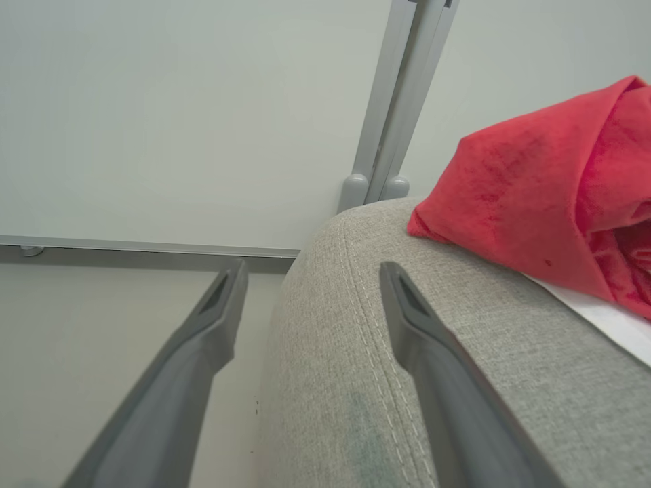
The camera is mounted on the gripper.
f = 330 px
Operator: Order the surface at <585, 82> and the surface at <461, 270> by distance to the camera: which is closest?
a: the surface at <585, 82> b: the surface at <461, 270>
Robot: b: the surface at <461, 270>
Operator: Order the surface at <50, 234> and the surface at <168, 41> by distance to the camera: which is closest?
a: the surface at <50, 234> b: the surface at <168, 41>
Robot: b: the surface at <168, 41>
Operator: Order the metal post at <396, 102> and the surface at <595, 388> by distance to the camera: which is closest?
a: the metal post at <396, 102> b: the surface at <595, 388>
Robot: b: the surface at <595, 388>
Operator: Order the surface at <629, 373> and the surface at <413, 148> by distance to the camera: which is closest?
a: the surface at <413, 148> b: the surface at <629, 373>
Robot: b: the surface at <629, 373>
